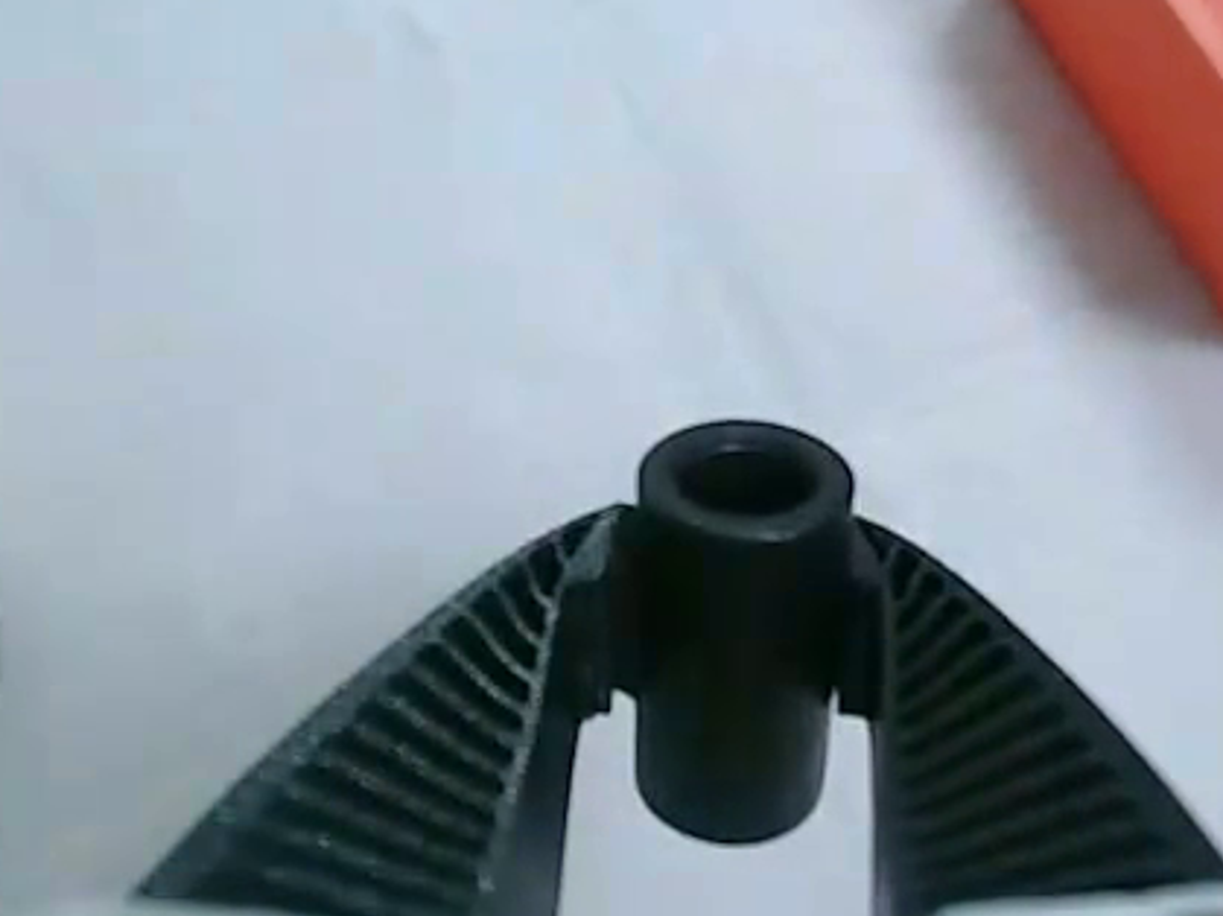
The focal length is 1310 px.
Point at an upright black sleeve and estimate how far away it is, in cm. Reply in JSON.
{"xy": [737, 678], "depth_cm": 12.4}
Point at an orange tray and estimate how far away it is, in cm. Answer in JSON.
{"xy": [1133, 10], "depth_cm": 21.8}
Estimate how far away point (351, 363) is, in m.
0.252
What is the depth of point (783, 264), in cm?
24.9
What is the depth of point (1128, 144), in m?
0.243
